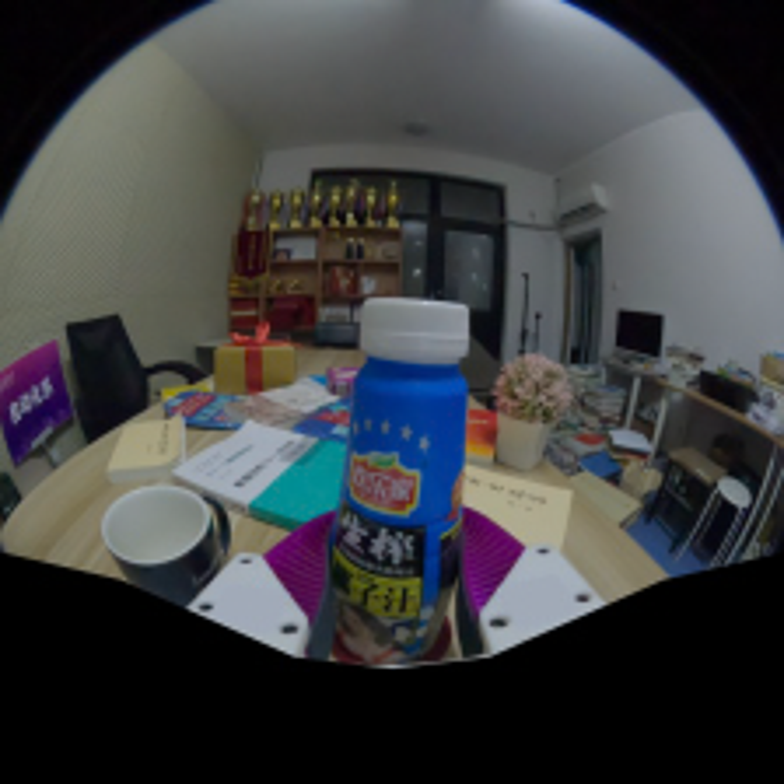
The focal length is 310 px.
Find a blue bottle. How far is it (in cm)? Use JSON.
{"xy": [397, 540], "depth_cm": 9.0}
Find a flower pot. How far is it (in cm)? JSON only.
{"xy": [519, 446], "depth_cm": 41.6}
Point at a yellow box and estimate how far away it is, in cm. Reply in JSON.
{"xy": [239, 369], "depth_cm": 65.8}
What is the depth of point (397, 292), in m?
3.227
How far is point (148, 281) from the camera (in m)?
1.492
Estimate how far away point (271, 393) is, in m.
0.662
